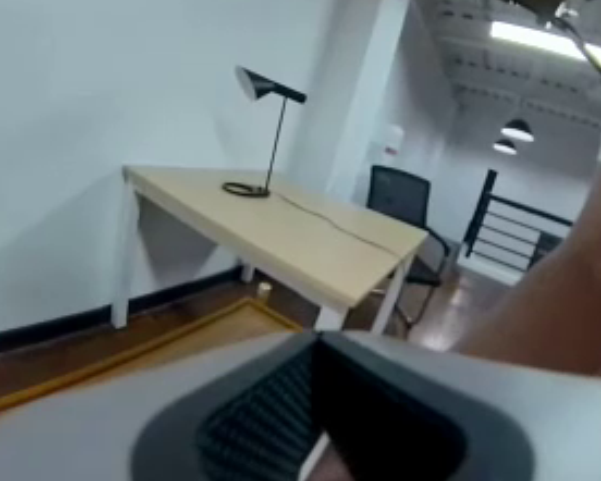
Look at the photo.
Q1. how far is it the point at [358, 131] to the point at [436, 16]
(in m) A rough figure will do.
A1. The distance is about 2.56 m.

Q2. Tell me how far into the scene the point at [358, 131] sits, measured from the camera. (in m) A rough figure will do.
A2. I'd estimate 2.12 m.

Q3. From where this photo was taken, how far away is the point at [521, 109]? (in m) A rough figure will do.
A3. Estimated at 4.49 m.

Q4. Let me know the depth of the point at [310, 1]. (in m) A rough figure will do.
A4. I'd say 1.48 m.

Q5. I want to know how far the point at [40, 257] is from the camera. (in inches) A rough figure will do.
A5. That's 38 in.

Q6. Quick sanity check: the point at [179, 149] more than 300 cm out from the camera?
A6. No

